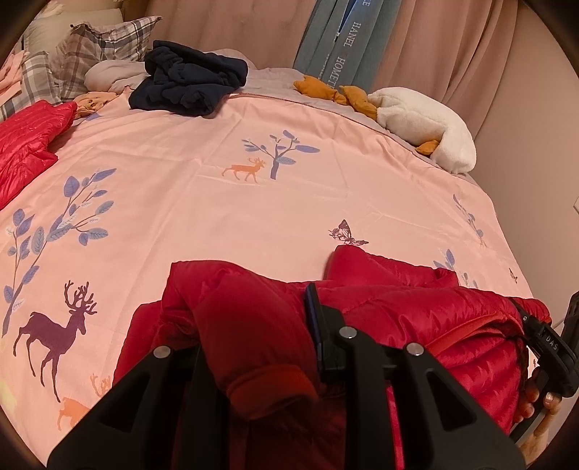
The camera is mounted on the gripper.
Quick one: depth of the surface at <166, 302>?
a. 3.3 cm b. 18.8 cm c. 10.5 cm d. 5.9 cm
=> c. 10.5 cm
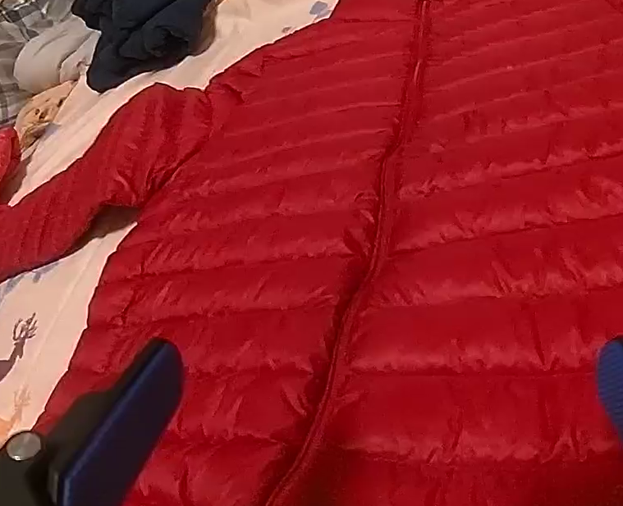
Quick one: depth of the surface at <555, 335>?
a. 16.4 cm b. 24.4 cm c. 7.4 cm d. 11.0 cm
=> a. 16.4 cm
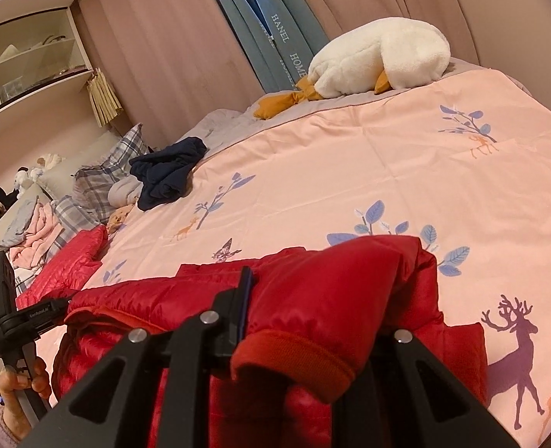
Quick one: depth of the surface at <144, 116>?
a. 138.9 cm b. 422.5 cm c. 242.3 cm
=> a. 138.9 cm
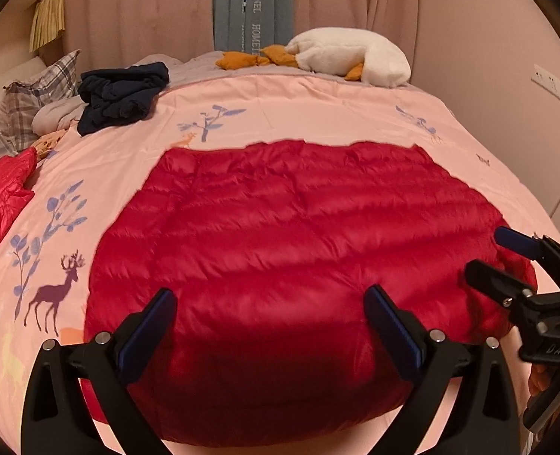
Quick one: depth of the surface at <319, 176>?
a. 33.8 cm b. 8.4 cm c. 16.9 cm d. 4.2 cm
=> c. 16.9 cm
